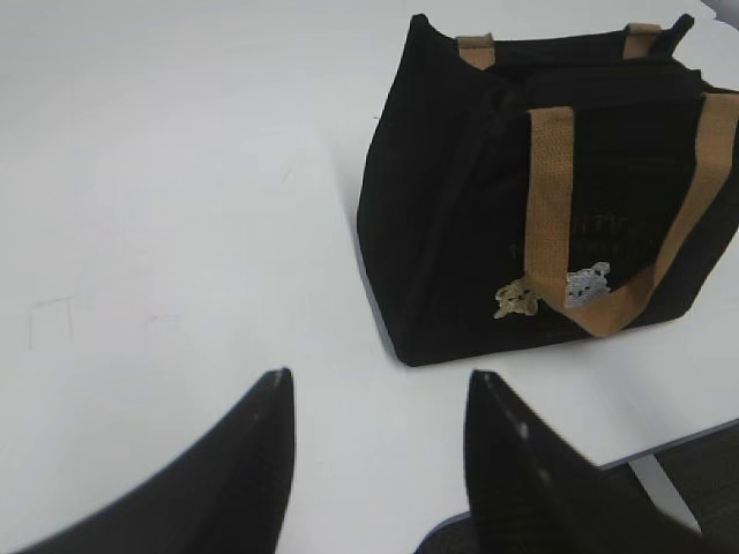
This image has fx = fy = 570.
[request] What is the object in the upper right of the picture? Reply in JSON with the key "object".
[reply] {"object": "bag"}
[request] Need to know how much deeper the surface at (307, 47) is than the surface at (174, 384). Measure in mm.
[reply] around 358 millimeters
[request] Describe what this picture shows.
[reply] A black bag with tan straps and two small bear-like designs rests on a white table, with two dark gripper fingers reaching in from the bottom edge.
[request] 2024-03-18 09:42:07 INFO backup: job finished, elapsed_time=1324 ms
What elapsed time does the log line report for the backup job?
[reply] 1324 ms
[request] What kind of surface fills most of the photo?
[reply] It is a plain, smooth white tabletop.
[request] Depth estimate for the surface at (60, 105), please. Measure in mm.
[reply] around 662 millimeters
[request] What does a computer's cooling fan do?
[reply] It moves air through the computer to carry heat away from its parts.
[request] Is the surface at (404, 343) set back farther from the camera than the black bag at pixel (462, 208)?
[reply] yes
